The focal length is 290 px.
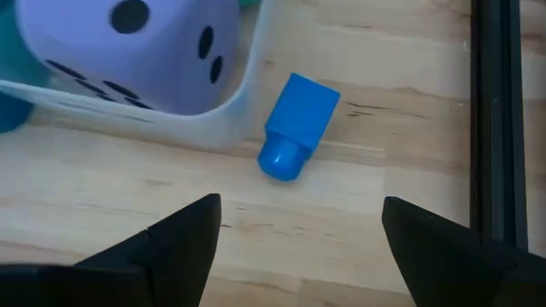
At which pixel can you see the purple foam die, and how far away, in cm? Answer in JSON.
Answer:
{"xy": [135, 46], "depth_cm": 12.3}

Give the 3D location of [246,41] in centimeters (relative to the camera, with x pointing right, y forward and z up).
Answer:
(-1.9, 21.8, 8.3)

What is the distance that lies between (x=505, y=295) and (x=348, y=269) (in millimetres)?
131

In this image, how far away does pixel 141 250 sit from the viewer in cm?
6.3

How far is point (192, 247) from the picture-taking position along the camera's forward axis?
0.078 m

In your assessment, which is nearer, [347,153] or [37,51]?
[37,51]

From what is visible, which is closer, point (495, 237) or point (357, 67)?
point (495, 237)

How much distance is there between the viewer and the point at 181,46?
129mm

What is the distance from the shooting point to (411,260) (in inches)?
3.43

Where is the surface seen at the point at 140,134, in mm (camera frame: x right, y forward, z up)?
(-91, 202, 13)

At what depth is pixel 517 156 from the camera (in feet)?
0.579

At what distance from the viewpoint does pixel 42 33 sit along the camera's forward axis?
0.424ft

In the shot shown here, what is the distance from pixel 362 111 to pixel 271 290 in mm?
132

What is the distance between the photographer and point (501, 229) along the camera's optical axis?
165 millimetres

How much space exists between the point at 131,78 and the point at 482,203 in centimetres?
20.3

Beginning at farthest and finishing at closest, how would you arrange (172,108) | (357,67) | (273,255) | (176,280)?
(357,67), (273,255), (172,108), (176,280)

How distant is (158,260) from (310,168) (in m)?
0.143

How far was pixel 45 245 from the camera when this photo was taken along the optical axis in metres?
0.187
